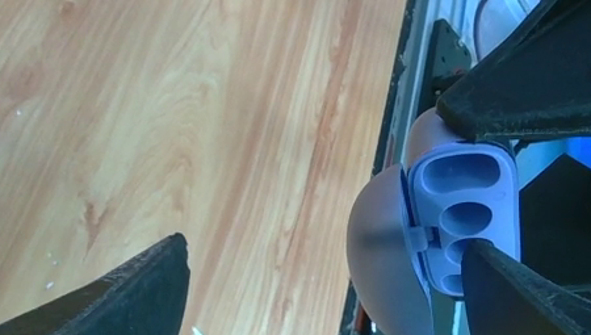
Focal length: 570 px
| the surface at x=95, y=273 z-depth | 290 millimetres |
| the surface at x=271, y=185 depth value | 388 millimetres |
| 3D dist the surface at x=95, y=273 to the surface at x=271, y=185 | 135 millimetres |
